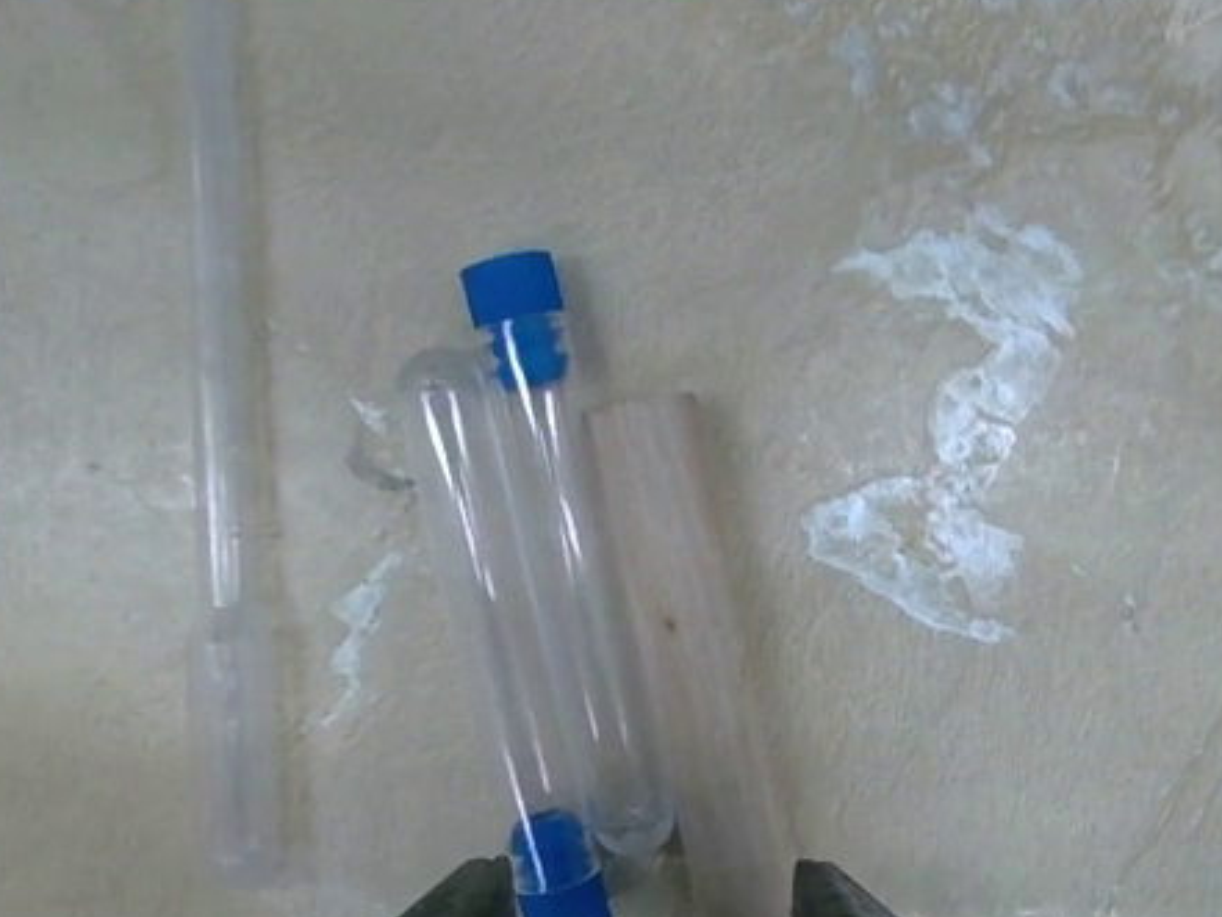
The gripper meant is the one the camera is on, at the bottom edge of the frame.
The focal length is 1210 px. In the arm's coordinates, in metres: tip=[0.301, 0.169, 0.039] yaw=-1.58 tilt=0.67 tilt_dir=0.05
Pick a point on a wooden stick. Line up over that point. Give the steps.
Wooden stick: pixel (652, 428)
Going straight down, the gripper lands at: (660, 824)
Error right in the image ~ -0.001 m
Error up in the image ~ 0.058 m
Image right, in the arm's axes = (cos(yaw), sin(yaw)) = (cos(-1.58), sin(-1.58)) = (-0.009, -1.000)
Image up, in the arm's axes = (-sin(yaw), cos(yaw)) = (1.000, -0.009)
Move = error right * image right + error up * image up = -0.001 * (-0.009, -1.000) + 0.058 * (1.000, -0.009) = (0.058, 0.000) m
Target = tip + move = (0.301, 0.169) + (0.058, 0.000) = (0.359, 0.169) m
Length of the move = sqrt(0.058**2 + 0.000**2) = 0.058 m
Lined up before the move (within 0.02 m)? 0.058 >= 0.02, so no
